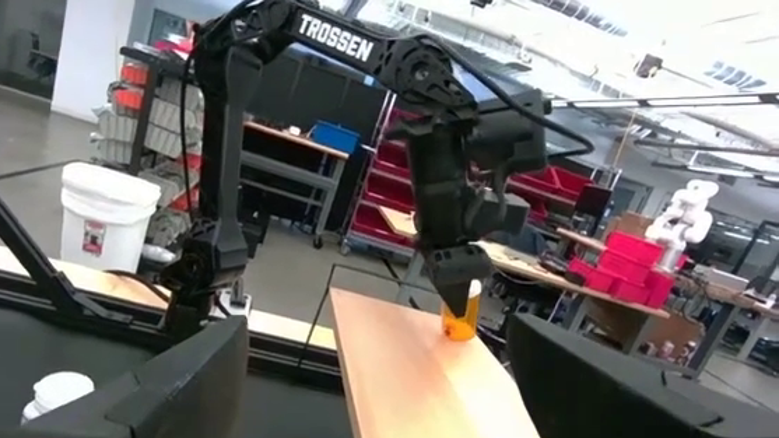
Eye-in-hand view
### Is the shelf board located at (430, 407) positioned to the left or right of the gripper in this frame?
right

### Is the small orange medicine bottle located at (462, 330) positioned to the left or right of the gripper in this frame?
right

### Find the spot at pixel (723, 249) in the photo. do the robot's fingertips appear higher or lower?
lower

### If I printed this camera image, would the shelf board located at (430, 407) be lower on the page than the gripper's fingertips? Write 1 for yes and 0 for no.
1

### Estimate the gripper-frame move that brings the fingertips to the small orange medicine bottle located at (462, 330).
13.8 cm right, 21.2 cm down and 36.3 cm forward

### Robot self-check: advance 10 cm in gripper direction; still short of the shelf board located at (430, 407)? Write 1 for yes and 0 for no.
1

